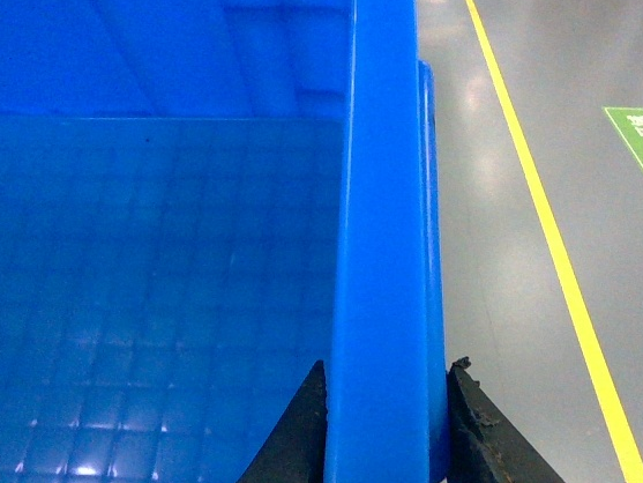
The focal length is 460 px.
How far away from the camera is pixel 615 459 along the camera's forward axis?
1017mm

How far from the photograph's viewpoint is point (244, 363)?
230mm

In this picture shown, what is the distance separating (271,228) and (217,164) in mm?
55

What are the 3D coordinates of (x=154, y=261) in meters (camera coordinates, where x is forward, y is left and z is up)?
(0.261, 0.093, -0.012)

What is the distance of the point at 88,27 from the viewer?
0.231 meters

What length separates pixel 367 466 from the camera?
0.066 metres

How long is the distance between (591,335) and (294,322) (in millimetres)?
1225

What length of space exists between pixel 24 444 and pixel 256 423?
0.373 feet

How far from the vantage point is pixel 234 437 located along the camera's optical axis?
0.215m

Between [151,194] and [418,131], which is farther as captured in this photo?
[151,194]

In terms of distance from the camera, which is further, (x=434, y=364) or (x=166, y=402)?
(x=166, y=402)

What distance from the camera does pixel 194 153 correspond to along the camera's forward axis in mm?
287

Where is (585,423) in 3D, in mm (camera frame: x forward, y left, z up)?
(1061, -639, -441)

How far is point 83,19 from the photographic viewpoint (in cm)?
22.7

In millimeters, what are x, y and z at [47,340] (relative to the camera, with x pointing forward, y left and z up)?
(246, 144, -53)

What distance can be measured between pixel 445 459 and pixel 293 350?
159 millimetres

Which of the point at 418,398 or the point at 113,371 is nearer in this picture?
the point at 418,398

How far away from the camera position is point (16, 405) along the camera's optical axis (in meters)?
0.232

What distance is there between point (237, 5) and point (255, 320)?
14.8 cm

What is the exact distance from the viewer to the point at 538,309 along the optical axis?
123.9cm

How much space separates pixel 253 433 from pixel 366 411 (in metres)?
0.165
